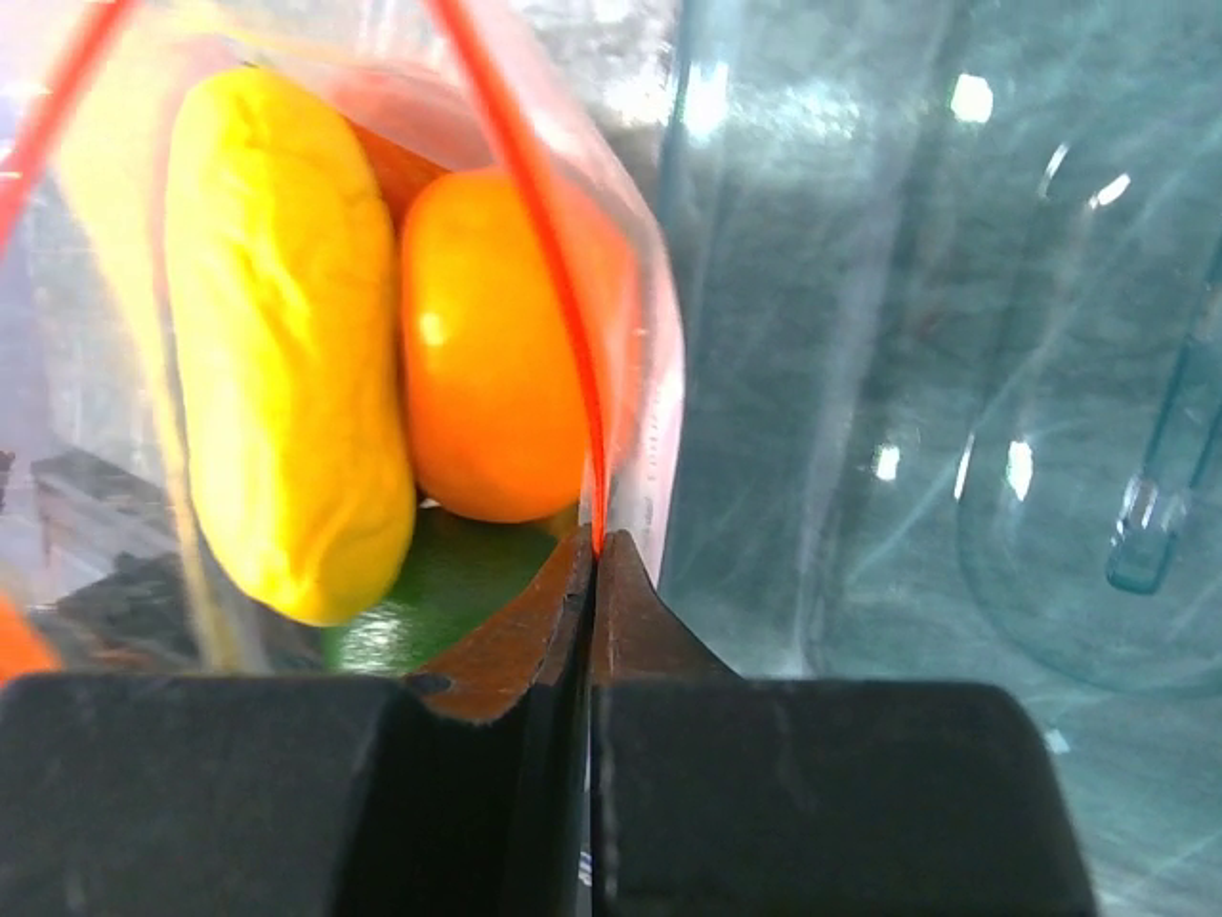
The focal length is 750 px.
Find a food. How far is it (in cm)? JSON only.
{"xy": [281, 276], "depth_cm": 14.3}
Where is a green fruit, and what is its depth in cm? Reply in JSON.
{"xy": [464, 568], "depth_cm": 16.7}
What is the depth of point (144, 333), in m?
0.475
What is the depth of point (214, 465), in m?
0.145
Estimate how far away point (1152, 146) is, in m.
0.193
